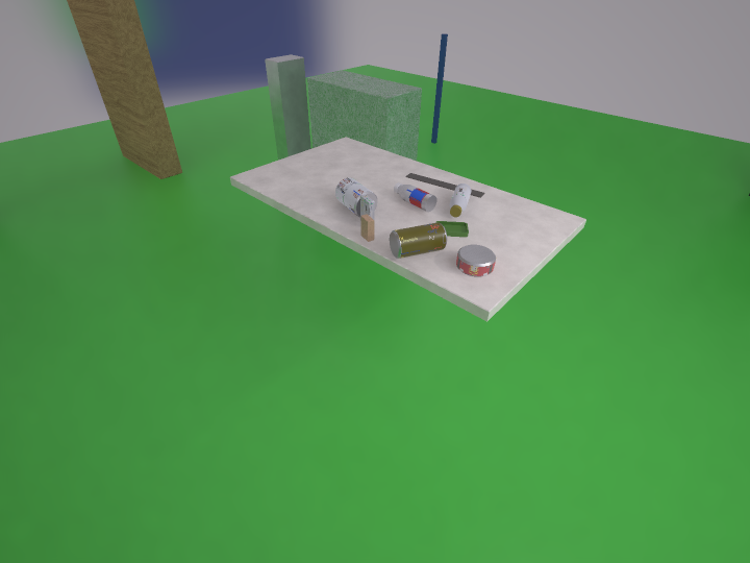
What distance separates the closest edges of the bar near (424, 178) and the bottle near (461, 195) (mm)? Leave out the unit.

28

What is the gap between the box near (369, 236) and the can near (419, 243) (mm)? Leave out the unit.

54

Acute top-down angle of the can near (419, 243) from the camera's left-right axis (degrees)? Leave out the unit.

20

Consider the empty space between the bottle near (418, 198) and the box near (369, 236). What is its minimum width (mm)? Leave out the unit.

185

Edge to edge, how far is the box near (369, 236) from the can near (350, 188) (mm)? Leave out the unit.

69

